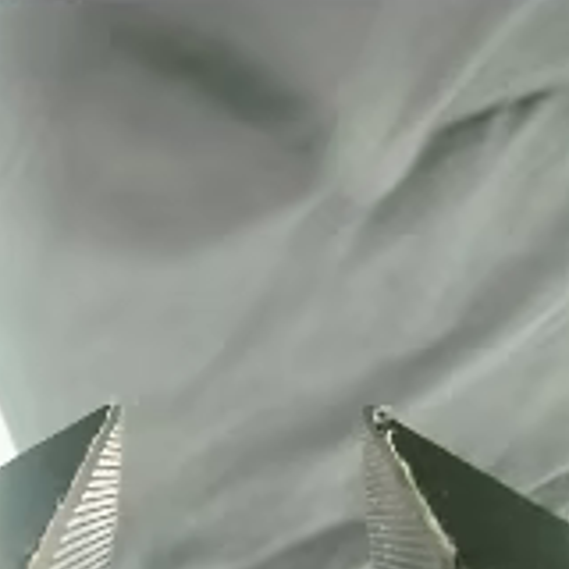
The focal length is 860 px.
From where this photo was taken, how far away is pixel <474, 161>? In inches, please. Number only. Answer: 10.1
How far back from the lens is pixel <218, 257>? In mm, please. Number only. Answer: 239
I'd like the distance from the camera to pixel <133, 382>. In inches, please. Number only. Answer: 10.0
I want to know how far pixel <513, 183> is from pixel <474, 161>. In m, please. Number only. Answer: 0.019
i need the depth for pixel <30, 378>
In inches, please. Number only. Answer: 9.5
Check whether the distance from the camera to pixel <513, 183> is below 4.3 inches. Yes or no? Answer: no
